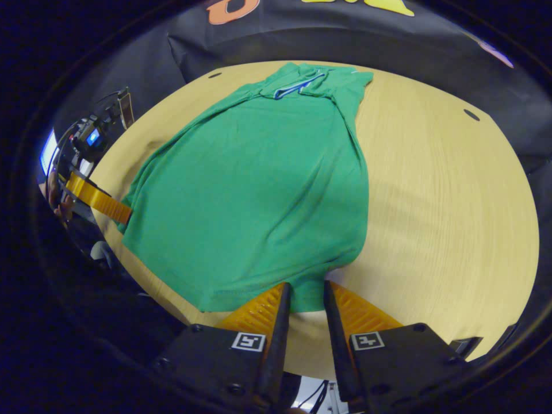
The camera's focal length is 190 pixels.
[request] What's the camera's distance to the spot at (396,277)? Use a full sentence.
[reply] The estimated depth of the spot at (396,277) from the camera is 12.1 cm.
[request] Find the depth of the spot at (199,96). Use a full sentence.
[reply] The estimated depth of the spot at (199,96) from the camera is 37.6 cm.
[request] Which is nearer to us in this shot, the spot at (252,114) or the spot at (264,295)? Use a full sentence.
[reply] Out of the spot at (252,114) and the spot at (264,295), closest to the camera is the spot at (264,295).
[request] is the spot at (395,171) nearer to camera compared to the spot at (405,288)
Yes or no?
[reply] no
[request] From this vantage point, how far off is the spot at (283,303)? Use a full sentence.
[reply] The distance between the camera and the spot at (283,303) comes out to 10.7 cm.
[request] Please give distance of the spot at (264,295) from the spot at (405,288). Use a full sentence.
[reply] The direct distance between the spot at (264,295) and the spot at (405,288) works out to 11.9 cm.
